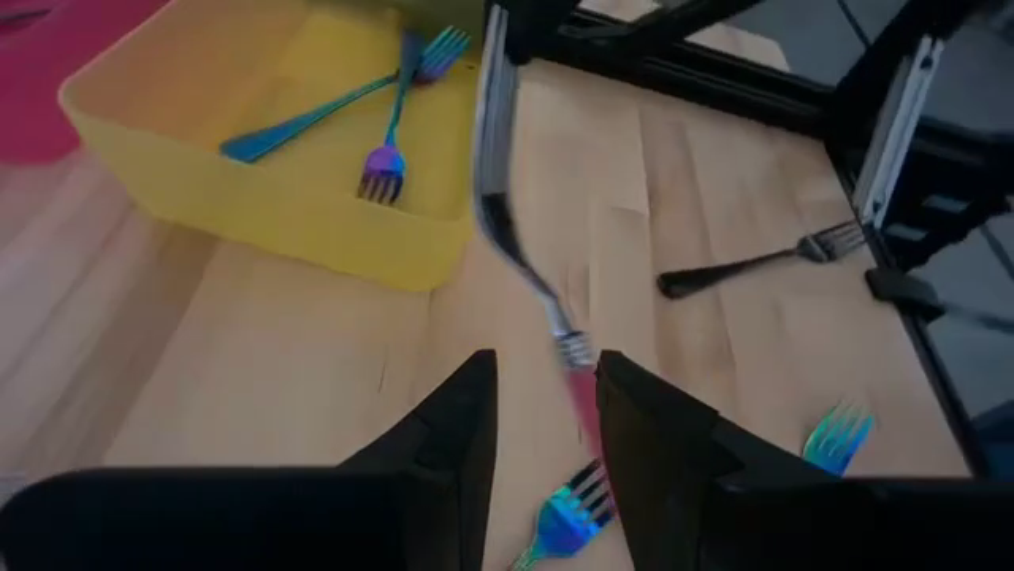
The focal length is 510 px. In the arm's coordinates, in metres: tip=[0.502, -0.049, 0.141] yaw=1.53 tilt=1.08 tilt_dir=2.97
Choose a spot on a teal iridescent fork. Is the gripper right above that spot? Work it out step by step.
Teal iridescent fork: at (840, 435)
Spot straight below the gripper: (454, 549)
Gap right in the picture: about 0.211 m
Gap up in the picture: about 0.069 m
Picture right, in the arm's axes = (cos(yaw), sin(yaw)) = (cos(1.53), sin(1.53)) = (0.041, 0.999)
Picture up, in the arm's axes = (-sin(yaw), cos(yaw)) = (-0.999, 0.041)
Move = gap right * picture right + gap up * picture up = 0.211 * (0.041, 0.999) + 0.069 * (-0.999, 0.041) = (-0.060, 0.214) m
Goal = tip + move = (0.502, -0.049) + (-0.060, 0.214) = (0.442, 0.165) m
Distance to move = sqrt((-0.060)^2 + 0.214^2) = 0.222 m
Lined up (within 0.02 m)? 0.222 >= 0.02, so no
